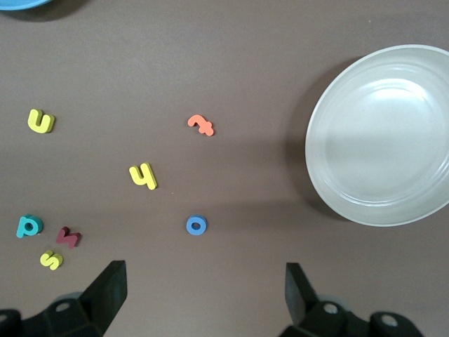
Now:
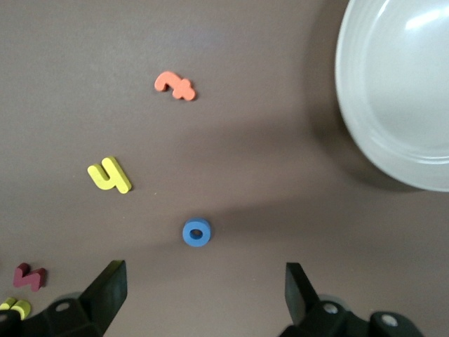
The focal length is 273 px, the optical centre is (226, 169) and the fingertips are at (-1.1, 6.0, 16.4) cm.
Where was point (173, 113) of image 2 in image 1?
[196, 141]
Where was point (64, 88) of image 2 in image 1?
[124, 112]
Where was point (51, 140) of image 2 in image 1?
[107, 144]
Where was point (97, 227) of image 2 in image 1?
[126, 210]
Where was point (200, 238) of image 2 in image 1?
[198, 229]
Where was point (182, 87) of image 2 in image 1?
[205, 126]
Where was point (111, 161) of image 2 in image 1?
[146, 166]
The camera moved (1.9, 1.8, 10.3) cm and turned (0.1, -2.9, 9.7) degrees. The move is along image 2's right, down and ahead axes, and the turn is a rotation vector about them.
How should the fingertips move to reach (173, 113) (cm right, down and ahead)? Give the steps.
In image 1: (196, 141)
Lens distortion: small
With the camera's turn undone = (196, 141) rotated by (-0.1, 2.9, -9.7) degrees = (206, 146)
Parallax in x = 206 - 173 = 33 px
Pixels from centre = 206 - 226 = -20 px
Depth = (focal length * move right - pixels from centre * move ahead) / parallax = (273 * 1.9 - (-20) * 10.3) / 33 = (518.7 - (-206)) / 33 = 724.7 / 33 = 22.0 cm
Right of the camera = (x - centre x) * depth / focal length = (173 - 226) * 22.0 / 273 = -4.3 cm
Down from the camera = (y - centre y) * depth / focal length = (113 - 169) * 22.0 / 273 = -4.5 cm
From the fingertips = (right, down, depth) - fingertips = (-4.3, -4.5, 22.0) - (-1.1, 6.0, 16.4) = (-3.2, -10.5, 5.6) cm
Would closing now pinch that exact spot? no
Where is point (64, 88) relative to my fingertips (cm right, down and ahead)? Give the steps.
In image 1: (124, 112)
Lens distortion: small
With the camera's turn undone = (124, 112) rotated by (-0.1, 2.9, -9.7) degrees = (132, 130)
Parallax in x = 132 - 64 = 68 px
Pixels from centre = 132 - 226 = -94 px
Depth = (focal length * move right - pixels from centre * move ahead) / parallax = (273 * 1.9 - (-94) * 10.3) / 68 = (518.7 - (-968.2)) / 68 = 1486.9 / 68 = 21.9 cm
Right of the camera = (x - centre x) * depth / focal length = (64 - 226) * 21.9 / 273 = -13.0 cm
Down from the camera = (y - centre y) * depth / focal length = (88 - 169) * 21.9 / 273 = -6.5 cm
From the fingertips = (right, down, depth) - fingertips = (-13.0, -6.5, 21.9) - (-1.1, 6.0, 16.4) = (-11.9, -12.5, 5.5) cm
Would closing now pinch that exact spot? no
